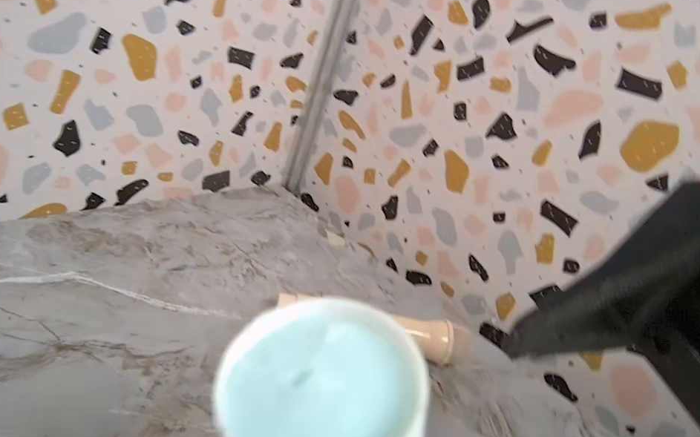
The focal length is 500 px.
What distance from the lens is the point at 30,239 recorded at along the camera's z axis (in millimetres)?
535

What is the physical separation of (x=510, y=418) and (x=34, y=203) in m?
0.60

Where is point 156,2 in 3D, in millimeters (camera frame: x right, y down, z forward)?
(-236, -245, 589)

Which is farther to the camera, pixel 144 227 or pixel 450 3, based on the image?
pixel 450 3

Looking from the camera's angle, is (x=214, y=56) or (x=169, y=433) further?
(x=214, y=56)

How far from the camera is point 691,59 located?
1.954 feet

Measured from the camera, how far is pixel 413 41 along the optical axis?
0.78 m

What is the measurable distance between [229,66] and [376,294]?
37.2 centimetres

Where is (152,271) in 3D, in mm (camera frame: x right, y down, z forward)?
(-226, 56, 564)

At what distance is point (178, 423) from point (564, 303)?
361mm

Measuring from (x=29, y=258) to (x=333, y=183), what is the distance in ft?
1.65

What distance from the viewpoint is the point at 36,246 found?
1.742 feet

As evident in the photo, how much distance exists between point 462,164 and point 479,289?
180 millimetres

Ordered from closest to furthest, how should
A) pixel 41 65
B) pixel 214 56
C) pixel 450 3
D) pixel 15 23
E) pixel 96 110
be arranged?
pixel 15 23 → pixel 41 65 → pixel 96 110 → pixel 214 56 → pixel 450 3

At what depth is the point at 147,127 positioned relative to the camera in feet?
2.17

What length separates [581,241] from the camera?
0.68 m

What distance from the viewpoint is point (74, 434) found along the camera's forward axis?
1.225ft

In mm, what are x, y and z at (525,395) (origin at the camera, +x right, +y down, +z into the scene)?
(209, 198, 614)

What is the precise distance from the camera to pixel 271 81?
79.3 centimetres

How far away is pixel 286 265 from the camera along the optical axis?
2.197 feet

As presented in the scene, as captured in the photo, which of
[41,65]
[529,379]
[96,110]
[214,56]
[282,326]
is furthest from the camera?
[214,56]

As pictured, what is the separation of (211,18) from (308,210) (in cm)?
32.1

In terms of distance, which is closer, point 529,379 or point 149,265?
point 149,265
